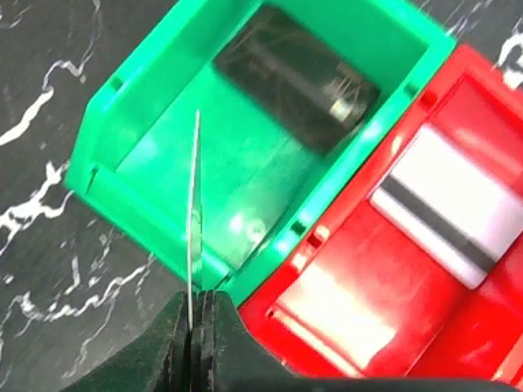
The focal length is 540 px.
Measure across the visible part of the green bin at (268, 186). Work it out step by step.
True span ~ 11.9 cm
Edges: (156, 27), (347, 182)
Span in the image = sqrt((347 - 156)**2 + (182 - 27)**2) = 246 px
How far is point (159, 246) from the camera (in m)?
0.30
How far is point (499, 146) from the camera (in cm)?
29.6
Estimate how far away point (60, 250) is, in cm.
33.1
